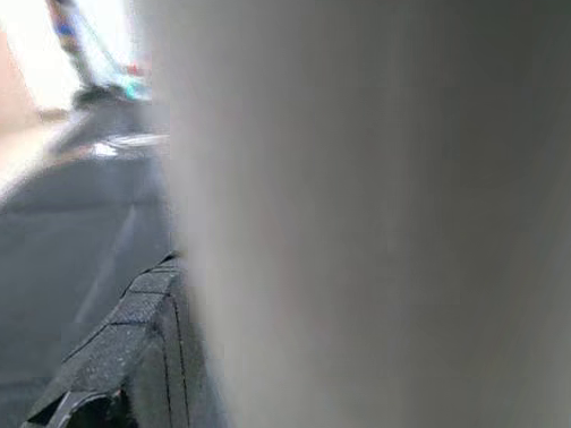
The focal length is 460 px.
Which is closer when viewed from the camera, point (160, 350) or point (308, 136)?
point (308, 136)

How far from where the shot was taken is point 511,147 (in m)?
0.041

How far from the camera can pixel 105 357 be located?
0.064 m

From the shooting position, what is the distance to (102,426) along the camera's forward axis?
5.9 cm

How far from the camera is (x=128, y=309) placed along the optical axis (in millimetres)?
72

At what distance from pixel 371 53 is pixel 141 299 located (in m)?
0.053

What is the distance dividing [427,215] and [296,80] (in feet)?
0.060

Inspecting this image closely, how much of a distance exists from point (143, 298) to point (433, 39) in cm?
5.7

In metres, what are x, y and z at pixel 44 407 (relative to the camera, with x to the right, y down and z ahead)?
(-0.030, 0.024, 0.059)

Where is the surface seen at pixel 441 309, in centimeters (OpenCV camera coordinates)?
(1.7, 1.1, 5.0)

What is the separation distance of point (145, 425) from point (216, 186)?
3.6 centimetres

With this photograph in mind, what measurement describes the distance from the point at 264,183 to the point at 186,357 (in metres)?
0.040

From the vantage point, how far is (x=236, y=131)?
0.155ft

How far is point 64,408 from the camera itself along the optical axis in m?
0.057

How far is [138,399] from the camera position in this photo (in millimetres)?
62

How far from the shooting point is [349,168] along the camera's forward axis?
1.75 inches

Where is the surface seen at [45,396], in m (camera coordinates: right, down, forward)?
(-0.030, 0.023, 0.060)

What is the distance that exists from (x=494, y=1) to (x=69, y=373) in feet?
0.215

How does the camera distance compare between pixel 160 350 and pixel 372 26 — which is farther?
pixel 160 350

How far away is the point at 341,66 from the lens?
1.58 inches
